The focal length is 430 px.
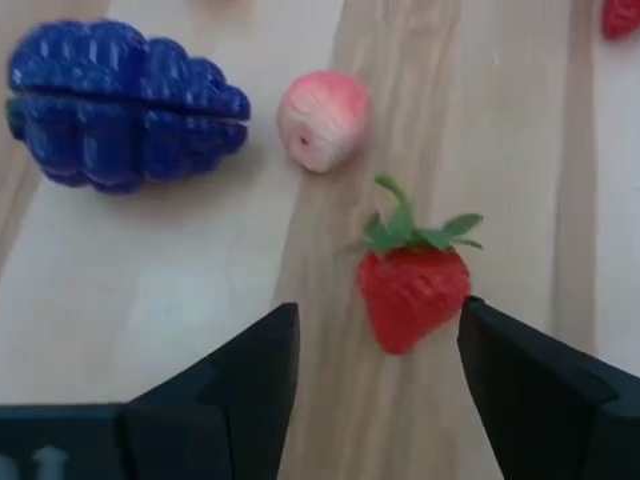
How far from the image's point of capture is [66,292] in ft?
0.46

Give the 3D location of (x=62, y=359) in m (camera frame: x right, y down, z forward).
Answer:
(-0.080, 0.037, 0.135)

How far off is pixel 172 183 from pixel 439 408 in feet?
0.38

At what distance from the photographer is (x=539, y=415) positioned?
0.223 feet

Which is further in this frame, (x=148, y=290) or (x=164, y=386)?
(x=148, y=290)

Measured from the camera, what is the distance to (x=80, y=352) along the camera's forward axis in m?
0.14

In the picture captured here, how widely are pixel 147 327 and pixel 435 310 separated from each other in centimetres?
8.9

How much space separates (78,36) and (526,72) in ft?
0.50

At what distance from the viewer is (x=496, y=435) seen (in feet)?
0.27

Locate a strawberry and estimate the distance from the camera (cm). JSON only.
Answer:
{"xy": [412, 283], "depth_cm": 11.2}

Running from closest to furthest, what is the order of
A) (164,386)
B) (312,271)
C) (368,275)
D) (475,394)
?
1. (164,386)
2. (475,394)
3. (368,275)
4. (312,271)

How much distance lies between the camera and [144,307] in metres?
0.14

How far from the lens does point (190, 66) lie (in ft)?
0.41

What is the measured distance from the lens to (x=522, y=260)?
5.69 inches

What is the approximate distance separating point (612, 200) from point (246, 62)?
14.3cm

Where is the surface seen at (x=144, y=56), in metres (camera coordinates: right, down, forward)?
(-0.049, -0.051, 0.122)

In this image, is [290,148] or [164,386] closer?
[164,386]

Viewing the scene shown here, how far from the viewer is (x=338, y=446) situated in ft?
0.42
